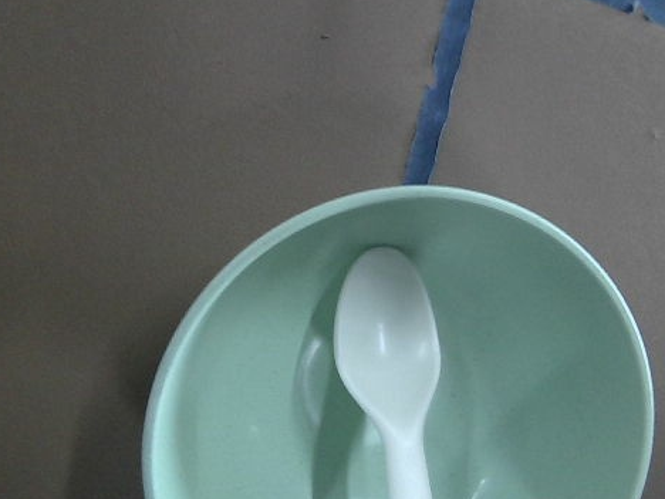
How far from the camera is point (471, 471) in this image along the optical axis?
216 mm

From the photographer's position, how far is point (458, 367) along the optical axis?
215mm

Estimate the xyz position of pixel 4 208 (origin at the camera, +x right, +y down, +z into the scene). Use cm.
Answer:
(-9.6, -1.2, 20.1)

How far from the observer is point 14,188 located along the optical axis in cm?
20.1

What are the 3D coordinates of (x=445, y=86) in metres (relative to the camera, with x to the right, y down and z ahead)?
(0.037, -0.053, 0.214)

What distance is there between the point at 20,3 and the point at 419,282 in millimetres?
142

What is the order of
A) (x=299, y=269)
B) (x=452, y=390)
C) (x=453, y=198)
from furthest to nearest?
1. (x=452, y=390)
2. (x=299, y=269)
3. (x=453, y=198)

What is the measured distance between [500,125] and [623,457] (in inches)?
4.32

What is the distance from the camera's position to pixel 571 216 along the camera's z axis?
0.737 ft

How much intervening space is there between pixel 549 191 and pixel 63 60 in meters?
0.158

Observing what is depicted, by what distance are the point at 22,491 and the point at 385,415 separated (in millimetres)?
117

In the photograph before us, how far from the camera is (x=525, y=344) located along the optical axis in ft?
0.661

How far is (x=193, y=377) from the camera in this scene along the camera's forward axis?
17.8 cm

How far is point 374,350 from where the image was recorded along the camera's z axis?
20.1cm

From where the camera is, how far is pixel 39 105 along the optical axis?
7.84 inches

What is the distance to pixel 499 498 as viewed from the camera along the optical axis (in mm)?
208

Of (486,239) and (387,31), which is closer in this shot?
(486,239)

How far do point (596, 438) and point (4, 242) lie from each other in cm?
18.4

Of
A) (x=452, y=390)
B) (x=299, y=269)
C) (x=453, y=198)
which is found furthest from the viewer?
(x=452, y=390)

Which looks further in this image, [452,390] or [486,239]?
[452,390]

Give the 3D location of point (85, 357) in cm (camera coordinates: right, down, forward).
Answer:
(-7.6, 3.4, 20.8)

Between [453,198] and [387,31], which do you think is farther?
[387,31]

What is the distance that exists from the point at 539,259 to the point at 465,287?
3.1 centimetres
